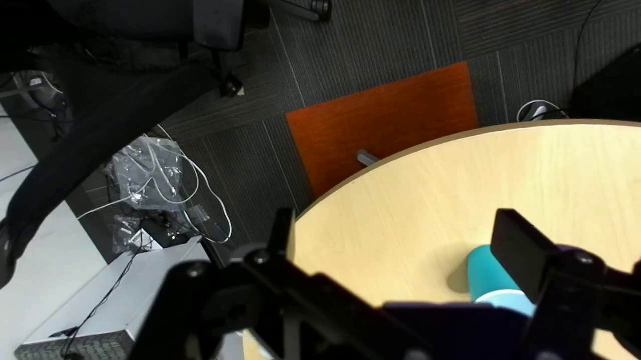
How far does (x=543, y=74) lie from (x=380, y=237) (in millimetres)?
894

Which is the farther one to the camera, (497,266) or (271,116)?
(271,116)

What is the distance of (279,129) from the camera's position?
139.1 cm

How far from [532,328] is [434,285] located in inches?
22.18

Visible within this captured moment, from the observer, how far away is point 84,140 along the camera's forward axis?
21.29 inches

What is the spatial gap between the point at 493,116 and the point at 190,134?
1131 mm

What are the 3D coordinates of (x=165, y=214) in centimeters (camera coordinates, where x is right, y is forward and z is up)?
(-72.9, 169.4, -15.4)

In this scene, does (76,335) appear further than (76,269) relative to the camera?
No

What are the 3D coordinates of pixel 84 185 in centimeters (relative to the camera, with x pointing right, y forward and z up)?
(-110.7, 171.0, -1.8)

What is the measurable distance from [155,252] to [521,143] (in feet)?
5.519

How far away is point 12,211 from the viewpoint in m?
0.434

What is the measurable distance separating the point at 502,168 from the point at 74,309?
1691mm

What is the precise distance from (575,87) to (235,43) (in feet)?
3.427

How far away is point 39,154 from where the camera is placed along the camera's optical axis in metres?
1.629

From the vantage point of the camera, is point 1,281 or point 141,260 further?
point 141,260

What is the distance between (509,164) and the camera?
19.25 inches

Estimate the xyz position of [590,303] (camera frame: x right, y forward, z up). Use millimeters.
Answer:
(64, 88, -29)

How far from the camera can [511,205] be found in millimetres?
512

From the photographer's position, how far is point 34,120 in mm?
1649

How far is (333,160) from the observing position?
1.395 m

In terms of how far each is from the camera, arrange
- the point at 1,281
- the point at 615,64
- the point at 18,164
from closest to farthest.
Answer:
the point at 1,281
the point at 615,64
the point at 18,164

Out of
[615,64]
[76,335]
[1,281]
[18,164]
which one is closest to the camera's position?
[1,281]

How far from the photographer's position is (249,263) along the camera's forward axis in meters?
0.113
